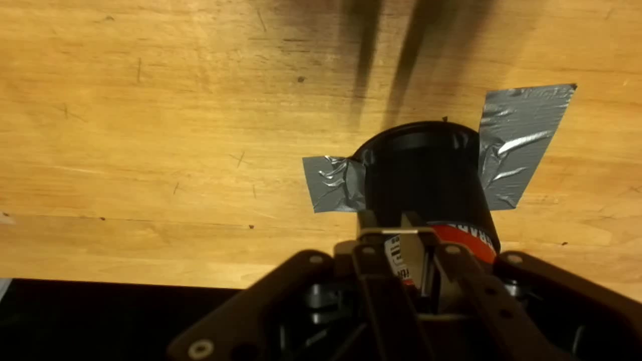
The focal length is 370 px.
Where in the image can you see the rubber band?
[400, 231]

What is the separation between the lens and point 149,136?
252 mm

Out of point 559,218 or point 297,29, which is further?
point 559,218

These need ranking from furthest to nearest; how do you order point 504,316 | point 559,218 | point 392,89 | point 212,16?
1. point 559,218
2. point 392,89
3. point 212,16
4. point 504,316

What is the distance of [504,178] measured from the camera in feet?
0.93

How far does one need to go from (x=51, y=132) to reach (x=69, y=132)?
0.01 m

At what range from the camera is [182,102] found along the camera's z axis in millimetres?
229

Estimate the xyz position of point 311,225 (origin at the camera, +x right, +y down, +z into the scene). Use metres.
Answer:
(-0.011, 0.040, 0.339)

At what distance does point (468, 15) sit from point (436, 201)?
3.93 inches

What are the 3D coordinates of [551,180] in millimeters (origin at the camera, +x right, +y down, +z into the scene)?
(176, -1, 284)

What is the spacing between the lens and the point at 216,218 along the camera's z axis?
330mm

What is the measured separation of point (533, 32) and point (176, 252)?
0.36 metres

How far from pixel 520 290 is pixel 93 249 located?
0.40 meters

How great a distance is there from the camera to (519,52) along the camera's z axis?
0.650 feet

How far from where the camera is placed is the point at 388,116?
0.24m

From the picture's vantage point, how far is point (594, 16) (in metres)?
0.18

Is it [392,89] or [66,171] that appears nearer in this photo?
[392,89]

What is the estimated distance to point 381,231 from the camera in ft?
0.48
